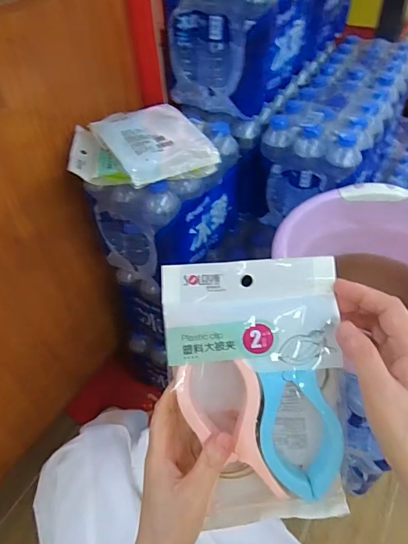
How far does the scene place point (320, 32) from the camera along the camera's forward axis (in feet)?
2.789

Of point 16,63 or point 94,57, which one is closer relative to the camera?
point 16,63

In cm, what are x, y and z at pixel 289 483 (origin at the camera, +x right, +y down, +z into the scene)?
(6.8, 16.8, 32.6)

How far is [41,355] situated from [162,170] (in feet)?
1.587

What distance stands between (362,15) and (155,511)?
111.9 cm

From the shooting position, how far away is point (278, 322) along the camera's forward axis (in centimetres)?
31.5

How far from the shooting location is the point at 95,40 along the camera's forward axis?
0.641m

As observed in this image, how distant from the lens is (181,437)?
342 mm

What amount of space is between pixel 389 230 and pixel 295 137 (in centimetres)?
23.0

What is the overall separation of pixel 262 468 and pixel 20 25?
0.590m

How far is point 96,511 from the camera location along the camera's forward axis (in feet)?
1.686

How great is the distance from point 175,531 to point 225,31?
2.171 ft

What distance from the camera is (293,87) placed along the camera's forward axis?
0.886m

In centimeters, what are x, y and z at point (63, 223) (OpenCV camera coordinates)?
(-25.6, -8.8, 74.4)

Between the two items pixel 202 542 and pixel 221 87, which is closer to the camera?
pixel 202 542

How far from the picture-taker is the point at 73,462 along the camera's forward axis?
559mm

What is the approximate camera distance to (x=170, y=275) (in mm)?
322

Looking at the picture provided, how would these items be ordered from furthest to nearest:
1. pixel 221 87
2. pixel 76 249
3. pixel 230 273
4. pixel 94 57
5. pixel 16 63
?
pixel 76 249
pixel 221 87
pixel 94 57
pixel 16 63
pixel 230 273

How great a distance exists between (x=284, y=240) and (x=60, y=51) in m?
0.435

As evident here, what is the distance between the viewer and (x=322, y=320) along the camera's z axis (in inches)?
12.22

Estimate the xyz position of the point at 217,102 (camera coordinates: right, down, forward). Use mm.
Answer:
(24, -305, 737)

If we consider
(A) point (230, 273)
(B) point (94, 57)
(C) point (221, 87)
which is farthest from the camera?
(C) point (221, 87)

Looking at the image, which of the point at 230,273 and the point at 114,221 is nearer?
the point at 230,273
